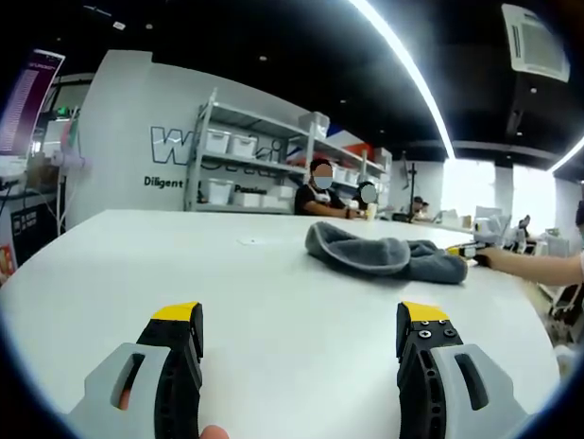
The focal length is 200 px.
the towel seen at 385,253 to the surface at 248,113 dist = 2.4 m
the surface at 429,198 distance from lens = 5.0 m
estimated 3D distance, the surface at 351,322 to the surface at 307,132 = 2.9 m
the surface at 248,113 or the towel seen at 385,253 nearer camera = The towel seen at 385,253
